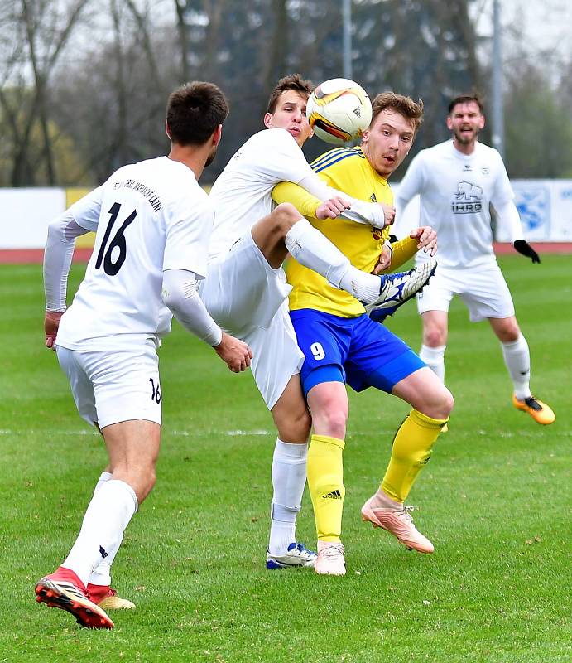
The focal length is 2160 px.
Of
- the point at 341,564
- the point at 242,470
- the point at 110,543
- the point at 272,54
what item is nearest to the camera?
the point at 110,543

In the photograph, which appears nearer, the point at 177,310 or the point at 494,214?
the point at 177,310

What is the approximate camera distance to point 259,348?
32.2 feet

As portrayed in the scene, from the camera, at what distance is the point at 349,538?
1073 centimetres

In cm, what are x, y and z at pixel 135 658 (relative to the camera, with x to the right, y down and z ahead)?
(-51, 111, 731)

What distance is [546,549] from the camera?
32.8 ft

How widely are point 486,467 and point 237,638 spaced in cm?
609

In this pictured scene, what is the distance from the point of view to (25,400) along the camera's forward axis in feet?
62.6

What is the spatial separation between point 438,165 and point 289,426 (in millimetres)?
7552

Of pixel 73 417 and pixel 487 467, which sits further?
pixel 73 417

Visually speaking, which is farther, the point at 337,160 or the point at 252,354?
the point at 337,160

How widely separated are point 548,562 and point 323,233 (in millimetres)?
1836

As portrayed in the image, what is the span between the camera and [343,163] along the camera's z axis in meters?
10.2

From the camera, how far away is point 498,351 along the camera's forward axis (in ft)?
79.5

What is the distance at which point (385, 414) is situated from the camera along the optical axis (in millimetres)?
17547

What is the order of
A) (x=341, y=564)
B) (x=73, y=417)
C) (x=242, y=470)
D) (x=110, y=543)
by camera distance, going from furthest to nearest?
(x=73, y=417), (x=242, y=470), (x=341, y=564), (x=110, y=543)

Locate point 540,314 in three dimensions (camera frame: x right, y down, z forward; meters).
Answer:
(3.63, -0.24, 30.70)

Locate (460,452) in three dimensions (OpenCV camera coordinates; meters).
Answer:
(1.18, 0.81, 14.55)

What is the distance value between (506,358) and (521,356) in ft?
0.61

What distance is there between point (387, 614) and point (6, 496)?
181 inches

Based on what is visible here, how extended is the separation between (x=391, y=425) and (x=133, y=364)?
341 inches

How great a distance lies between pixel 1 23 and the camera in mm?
76750

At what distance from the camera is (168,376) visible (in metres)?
21.7
